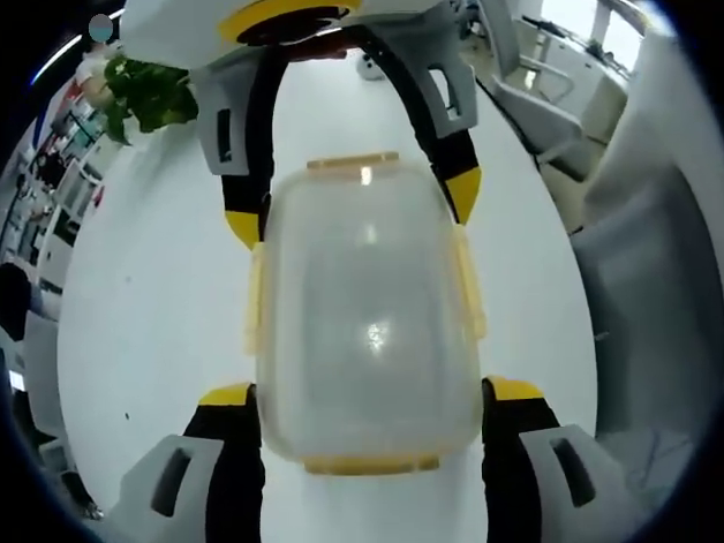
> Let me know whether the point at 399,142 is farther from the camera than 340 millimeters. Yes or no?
no
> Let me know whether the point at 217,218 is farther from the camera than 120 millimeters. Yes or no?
yes
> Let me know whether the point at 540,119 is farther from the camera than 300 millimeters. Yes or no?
yes
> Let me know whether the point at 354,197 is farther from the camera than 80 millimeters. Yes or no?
yes
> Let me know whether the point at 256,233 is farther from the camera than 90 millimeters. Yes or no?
yes
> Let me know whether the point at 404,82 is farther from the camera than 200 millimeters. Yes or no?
no
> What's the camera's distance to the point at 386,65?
I'd estimate 71 millimeters.
